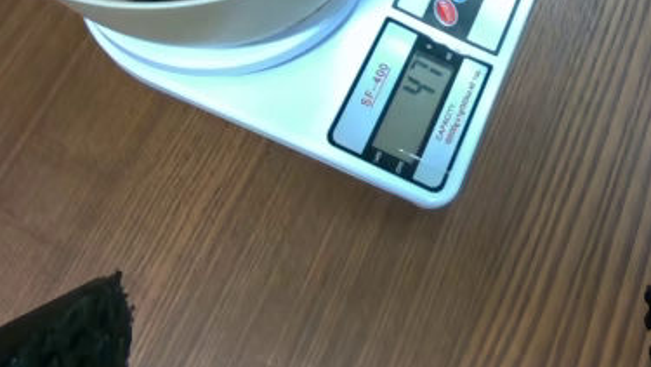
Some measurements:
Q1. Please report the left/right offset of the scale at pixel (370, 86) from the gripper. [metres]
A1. left: 0.015m

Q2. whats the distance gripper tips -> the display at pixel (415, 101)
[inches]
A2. about 6.6in

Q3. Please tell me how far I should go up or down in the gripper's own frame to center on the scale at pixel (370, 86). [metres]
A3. down: 0.029m

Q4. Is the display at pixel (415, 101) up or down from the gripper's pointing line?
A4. down

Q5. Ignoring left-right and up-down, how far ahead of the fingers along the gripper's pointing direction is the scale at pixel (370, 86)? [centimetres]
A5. about 16.5cm

